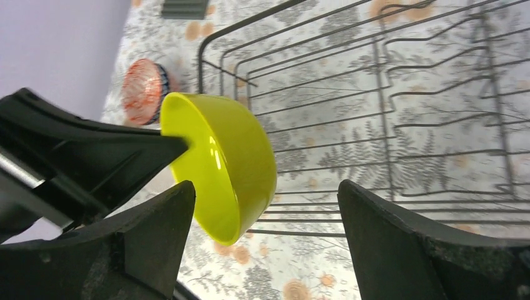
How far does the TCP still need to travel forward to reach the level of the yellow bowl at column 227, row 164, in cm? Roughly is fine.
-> 1 centimetre
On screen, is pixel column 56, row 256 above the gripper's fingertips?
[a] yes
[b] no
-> [b] no
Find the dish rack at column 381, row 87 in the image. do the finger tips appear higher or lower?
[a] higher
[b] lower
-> [b] lower
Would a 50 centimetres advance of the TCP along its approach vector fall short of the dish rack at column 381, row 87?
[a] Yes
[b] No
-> [b] No
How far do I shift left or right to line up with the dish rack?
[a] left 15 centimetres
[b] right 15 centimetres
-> [b] right 15 centimetres
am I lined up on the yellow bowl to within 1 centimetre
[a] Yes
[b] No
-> [b] No
